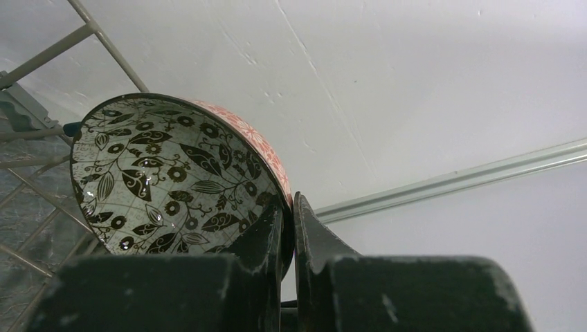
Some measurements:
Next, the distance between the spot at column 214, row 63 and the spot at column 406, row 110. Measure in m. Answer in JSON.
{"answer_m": 0.244}
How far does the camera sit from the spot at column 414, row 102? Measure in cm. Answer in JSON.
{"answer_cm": 37.3}
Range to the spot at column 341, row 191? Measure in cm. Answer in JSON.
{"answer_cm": 57.4}
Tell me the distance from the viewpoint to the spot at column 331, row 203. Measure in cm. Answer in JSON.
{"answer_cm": 61.7}
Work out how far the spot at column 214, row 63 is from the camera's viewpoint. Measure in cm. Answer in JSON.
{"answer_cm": 29.1}
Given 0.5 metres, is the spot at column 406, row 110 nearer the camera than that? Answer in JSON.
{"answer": true}
